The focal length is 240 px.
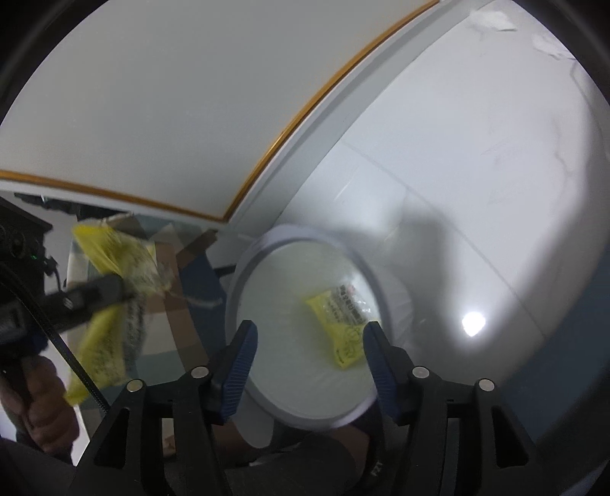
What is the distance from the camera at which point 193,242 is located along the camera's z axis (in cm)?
46.2

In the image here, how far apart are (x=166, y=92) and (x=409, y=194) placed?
41.4 cm

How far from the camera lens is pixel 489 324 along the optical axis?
286mm

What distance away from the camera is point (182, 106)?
235 millimetres

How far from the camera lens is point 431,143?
13.62 inches

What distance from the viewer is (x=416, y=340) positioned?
0.36 metres

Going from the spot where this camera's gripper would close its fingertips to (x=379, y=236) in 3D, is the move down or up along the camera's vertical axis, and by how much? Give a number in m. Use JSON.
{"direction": "up", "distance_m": 0.085}

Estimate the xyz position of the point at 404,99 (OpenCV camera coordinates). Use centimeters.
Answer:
(19.1, -33.8, 37.1)

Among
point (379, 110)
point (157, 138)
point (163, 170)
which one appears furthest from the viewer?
point (379, 110)

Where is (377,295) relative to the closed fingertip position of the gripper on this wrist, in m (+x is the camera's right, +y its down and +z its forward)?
(0.049, -0.012, 0.045)

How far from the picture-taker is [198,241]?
476 mm

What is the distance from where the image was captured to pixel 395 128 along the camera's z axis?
386 millimetres

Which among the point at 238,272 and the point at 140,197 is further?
the point at 140,197

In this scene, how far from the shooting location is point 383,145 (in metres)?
0.40

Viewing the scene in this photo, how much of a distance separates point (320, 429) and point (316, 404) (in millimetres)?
59

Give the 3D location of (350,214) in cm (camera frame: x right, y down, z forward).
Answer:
(7.5, -9.3, 43.8)

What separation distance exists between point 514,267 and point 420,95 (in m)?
0.37

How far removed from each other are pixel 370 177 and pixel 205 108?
314 millimetres

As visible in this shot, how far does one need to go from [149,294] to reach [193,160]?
21.9cm

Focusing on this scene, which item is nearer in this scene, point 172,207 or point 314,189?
point 172,207

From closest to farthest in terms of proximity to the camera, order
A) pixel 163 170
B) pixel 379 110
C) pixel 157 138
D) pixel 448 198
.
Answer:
pixel 157 138 < pixel 163 170 < pixel 448 198 < pixel 379 110

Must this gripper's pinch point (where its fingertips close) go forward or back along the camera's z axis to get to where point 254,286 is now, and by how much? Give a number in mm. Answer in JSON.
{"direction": "forward", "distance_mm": 153}

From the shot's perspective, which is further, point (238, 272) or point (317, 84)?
point (317, 84)

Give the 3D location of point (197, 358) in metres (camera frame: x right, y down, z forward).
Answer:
(-0.148, 0.123, 0.261)

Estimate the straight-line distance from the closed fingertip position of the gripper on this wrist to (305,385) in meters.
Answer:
0.20

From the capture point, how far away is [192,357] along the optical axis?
0.848ft

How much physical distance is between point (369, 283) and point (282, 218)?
1.264 feet
